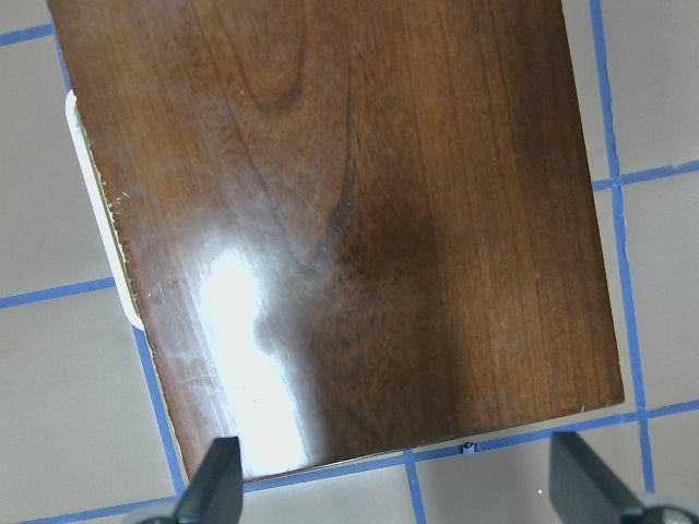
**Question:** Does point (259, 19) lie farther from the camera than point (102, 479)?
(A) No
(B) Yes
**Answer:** A

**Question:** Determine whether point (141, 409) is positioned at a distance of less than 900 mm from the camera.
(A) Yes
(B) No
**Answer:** A

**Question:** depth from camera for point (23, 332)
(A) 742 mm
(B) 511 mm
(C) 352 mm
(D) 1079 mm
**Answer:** B

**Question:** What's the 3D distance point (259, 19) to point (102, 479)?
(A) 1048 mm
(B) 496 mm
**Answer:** B

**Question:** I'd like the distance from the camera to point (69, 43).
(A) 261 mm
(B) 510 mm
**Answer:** A

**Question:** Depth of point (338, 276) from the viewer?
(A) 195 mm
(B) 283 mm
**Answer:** B

